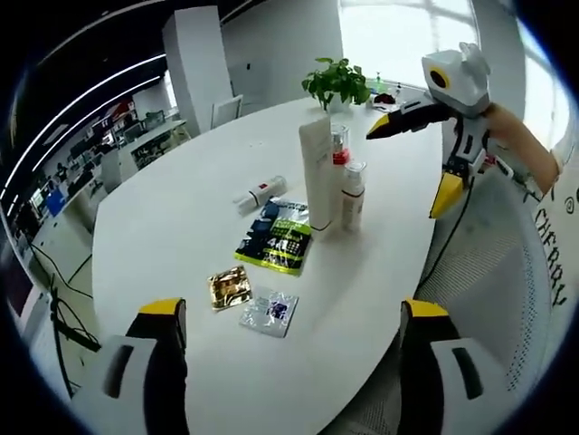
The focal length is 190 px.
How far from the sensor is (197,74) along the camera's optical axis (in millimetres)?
1886

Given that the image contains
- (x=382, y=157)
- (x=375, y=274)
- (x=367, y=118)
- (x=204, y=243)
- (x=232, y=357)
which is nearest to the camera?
(x=232, y=357)

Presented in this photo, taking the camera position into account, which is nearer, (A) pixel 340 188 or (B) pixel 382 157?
(A) pixel 340 188

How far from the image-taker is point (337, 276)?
0.26 metres

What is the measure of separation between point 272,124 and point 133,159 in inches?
72.71

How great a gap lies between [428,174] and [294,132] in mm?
522

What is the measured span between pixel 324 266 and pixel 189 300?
21.8 centimetres

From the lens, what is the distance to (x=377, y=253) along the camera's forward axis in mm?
278

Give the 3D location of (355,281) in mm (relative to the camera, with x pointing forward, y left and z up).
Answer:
(250, -86, -91)

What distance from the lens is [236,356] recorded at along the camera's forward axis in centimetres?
18.6

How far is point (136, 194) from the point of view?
0.55 meters

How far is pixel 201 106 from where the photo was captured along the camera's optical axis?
2204 mm

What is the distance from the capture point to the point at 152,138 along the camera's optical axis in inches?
65.34

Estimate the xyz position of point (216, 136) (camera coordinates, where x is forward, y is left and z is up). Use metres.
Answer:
(0.867, 0.396, 0.412)

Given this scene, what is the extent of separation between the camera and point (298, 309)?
0.757 ft

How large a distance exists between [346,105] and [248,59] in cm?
274.2

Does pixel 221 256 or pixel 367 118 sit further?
pixel 367 118
